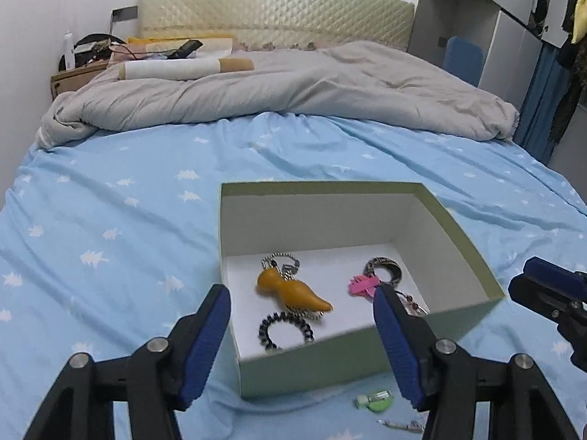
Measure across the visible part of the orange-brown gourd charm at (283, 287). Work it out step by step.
True size ≈ 7.4 cm
Opposite edges: (261, 272), (319, 311)
Apparent size = √((319 − 261)² + (311 − 272)²) = 70 px
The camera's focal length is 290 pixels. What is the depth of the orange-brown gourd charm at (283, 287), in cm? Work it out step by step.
Distance = focal length × true size / apparent size = 290 × 7.4 / 70 = 30.7 cm
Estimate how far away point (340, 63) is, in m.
1.097
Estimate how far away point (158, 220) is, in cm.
35.4
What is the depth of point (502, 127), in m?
0.835
